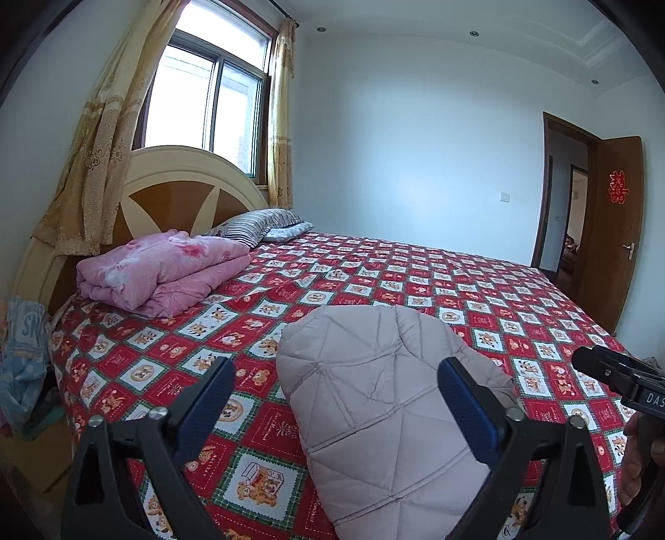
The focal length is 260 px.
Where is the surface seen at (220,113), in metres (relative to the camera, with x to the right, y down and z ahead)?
(-0.793, -1.198, 1.342)

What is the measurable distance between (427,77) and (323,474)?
2861 mm

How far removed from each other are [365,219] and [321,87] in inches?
60.07

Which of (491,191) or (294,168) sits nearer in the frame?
(491,191)

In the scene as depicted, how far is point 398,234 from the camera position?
7.790 ft

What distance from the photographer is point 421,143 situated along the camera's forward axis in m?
2.032

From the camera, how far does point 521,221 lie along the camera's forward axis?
1.970 metres

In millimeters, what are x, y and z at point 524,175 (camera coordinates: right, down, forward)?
(1835, -1080, 1807)

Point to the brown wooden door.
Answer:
(615,233)

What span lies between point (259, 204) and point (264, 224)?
48.3 centimetres

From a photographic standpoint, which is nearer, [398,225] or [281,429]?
[281,429]

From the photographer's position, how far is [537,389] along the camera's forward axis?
1.225ft

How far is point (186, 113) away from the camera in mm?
1080

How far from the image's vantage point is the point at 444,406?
0.230 meters

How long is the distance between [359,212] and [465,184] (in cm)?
108.2

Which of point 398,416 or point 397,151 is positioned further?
point 397,151

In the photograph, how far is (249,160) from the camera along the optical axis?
1.808 meters

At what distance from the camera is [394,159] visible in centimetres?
215.6
